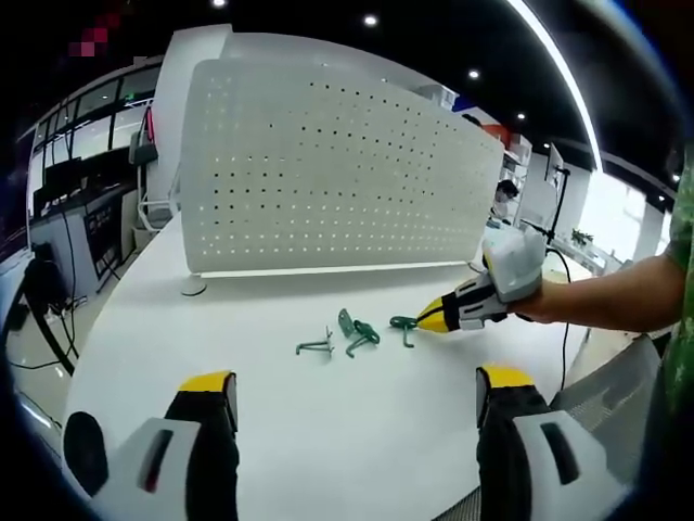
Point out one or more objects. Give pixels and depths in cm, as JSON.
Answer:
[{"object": "pegboard panel", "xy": [336, 163], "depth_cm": 35.0}, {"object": "white bench", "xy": [271, 434], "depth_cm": 15.8}]

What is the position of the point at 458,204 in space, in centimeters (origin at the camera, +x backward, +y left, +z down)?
(-49.6, -25.2, -14.7)

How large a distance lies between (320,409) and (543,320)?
0.296m

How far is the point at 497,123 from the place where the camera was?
330.5cm

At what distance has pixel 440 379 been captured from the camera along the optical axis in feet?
0.810

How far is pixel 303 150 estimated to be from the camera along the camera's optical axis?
318mm

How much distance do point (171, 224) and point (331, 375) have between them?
67.3cm

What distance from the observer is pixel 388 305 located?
1.238 ft

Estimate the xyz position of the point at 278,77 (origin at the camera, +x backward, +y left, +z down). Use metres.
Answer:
(-0.242, 0.112, -0.280)

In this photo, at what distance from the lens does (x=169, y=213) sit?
140.2cm

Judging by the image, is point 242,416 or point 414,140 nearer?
point 242,416

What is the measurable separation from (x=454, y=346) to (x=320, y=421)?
0.726ft

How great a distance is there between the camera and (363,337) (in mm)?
291

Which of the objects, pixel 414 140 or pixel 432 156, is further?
pixel 432 156

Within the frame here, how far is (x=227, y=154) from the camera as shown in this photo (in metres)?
0.275

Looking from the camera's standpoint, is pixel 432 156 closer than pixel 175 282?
No

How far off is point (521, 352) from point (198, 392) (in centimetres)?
43.0

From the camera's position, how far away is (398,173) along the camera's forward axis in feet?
1.311
